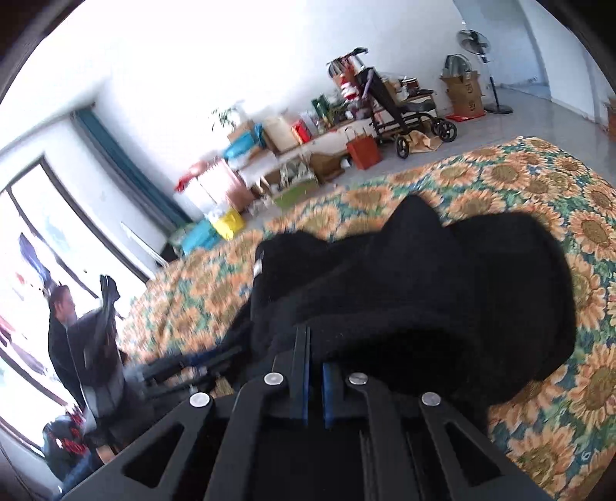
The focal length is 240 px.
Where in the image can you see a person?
(61, 347)

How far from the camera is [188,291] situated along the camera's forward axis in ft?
1.349

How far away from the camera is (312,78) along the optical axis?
1.759 metres

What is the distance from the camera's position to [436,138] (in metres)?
1.593

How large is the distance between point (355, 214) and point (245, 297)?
0.608 ft

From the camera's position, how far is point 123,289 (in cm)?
203.7

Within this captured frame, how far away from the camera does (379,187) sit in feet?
1.125

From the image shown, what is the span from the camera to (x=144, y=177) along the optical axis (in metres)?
2.210

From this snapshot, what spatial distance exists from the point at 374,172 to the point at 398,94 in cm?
91.4

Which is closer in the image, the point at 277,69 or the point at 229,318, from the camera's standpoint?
the point at 229,318

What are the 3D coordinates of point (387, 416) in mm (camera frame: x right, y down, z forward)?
(23, 43, 56)

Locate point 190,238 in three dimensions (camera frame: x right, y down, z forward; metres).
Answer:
(-1.296, -0.329, 2.313)

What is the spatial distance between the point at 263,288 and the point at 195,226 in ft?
8.580

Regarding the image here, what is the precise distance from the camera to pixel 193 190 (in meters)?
2.326

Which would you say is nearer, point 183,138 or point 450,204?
point 450,204

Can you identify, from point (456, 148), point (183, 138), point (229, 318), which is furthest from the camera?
point (183, 138)

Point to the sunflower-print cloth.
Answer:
(539, 185)

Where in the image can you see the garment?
[424, 301]

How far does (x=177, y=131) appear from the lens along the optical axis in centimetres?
198.3

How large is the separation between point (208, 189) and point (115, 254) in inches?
49.34
